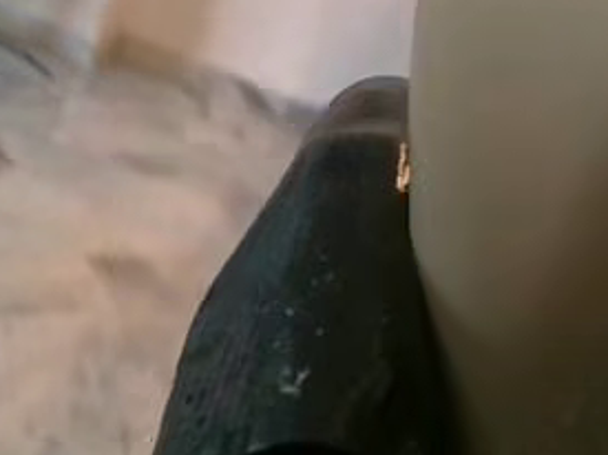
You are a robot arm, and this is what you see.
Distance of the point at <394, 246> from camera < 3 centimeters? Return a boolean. False
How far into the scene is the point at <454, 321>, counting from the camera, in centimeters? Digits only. 6.3
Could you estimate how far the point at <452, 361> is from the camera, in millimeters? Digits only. 65
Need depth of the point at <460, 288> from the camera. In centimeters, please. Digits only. 6.2
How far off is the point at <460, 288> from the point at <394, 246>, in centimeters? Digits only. 0.5
